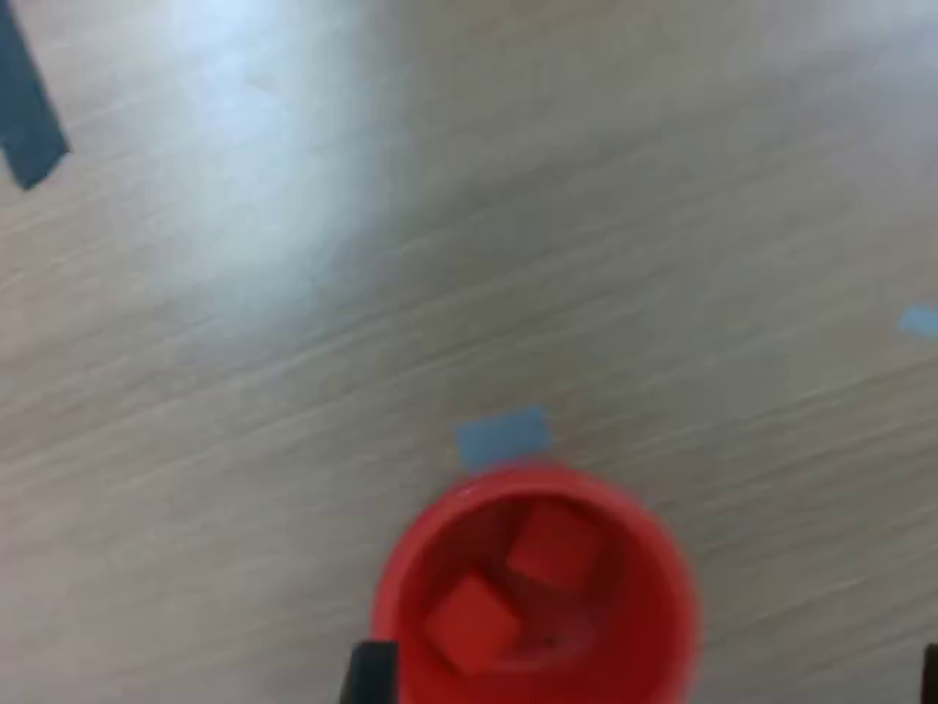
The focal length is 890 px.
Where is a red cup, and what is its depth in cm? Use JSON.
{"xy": [666, 585], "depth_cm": 26.5}
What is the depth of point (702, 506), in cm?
33.4
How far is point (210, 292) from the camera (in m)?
0.33
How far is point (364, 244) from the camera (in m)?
0.32
